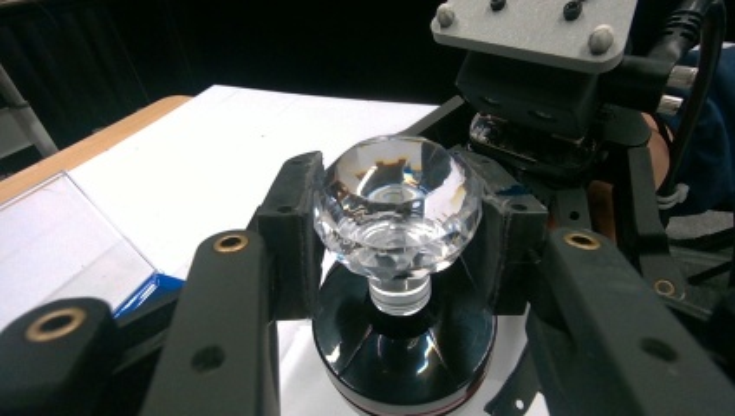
Prompt: The point at (465, 274) is how far from the camera? (Unit: cm) Just the number.
Response: 10.5

Prompt: Which one is closer to the lens, the point at (689, 39) or the point at (458, 361), in this image?
Response: point at (458, 361)

Prompt: At what distance from the camera does the point at (442, 335) appear? (Unit: cm) Just the number.
Response: 9.6

